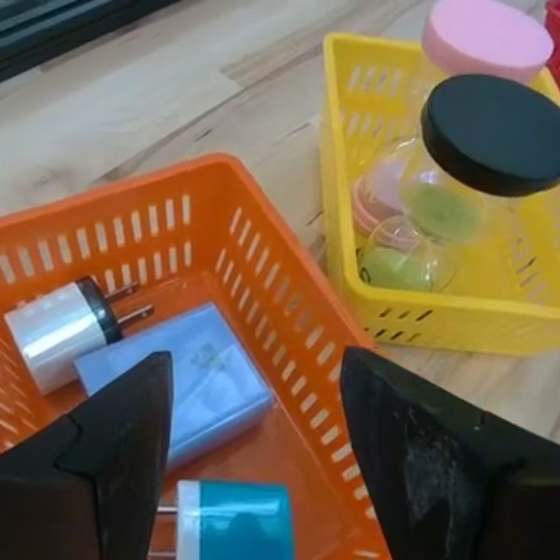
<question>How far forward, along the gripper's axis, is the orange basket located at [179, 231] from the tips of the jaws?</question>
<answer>10.3 cm</answer>
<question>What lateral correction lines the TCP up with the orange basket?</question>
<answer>left: 2.5 cm</answer>
